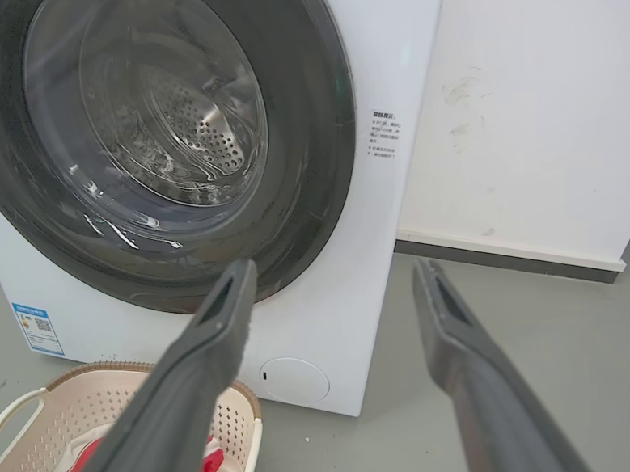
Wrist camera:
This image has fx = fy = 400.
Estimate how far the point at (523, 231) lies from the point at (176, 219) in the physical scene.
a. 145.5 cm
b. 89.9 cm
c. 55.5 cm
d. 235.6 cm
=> b.
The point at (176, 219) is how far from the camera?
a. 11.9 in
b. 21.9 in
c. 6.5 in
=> b.
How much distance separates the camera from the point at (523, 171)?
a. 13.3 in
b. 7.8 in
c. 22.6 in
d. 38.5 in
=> d.
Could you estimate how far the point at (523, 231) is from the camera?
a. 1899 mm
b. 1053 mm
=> b.
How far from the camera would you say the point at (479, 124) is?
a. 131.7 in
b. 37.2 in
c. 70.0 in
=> b.
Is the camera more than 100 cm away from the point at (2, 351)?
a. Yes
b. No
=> b.
